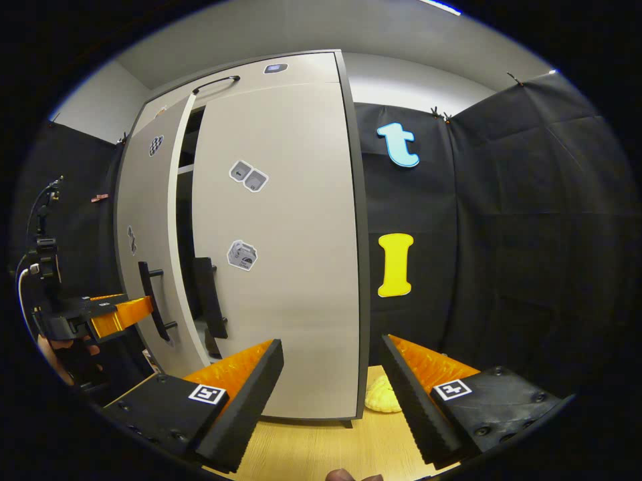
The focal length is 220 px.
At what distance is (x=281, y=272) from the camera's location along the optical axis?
30.6 centimetres

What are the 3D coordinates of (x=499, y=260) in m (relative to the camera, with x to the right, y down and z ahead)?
(0.765, 0.093, 0.679)

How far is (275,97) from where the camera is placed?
0.295 metres

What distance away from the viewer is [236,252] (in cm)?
30.6

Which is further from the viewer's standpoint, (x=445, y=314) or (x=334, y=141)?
(x=445, y=314)

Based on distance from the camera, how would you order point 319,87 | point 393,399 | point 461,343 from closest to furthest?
point 319,87, point 393,399, point 461,343

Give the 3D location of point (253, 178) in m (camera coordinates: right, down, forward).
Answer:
(-0.102, -0.106, 0.301)

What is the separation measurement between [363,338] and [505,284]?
781 millimetres

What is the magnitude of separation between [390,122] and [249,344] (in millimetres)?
1200

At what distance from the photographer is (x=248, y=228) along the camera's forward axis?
11.97 inches

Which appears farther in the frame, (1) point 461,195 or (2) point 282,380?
(1) point 461,195

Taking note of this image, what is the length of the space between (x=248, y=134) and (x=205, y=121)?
0.111 meters

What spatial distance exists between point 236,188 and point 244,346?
0.300 meters

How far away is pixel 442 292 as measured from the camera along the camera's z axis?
96.2cm

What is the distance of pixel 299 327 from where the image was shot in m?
0.310

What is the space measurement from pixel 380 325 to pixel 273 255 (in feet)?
2.822

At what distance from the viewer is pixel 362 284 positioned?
30.5 centimetres

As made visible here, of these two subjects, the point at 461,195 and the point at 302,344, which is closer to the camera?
the point at 302,344

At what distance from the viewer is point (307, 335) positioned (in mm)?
311

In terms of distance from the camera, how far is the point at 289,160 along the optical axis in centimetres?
29.8

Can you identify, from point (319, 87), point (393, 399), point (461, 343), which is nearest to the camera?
point (319, 87)

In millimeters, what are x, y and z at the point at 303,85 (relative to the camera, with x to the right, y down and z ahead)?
(-34, -320, 293)

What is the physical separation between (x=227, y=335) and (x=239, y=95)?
0.500 meters
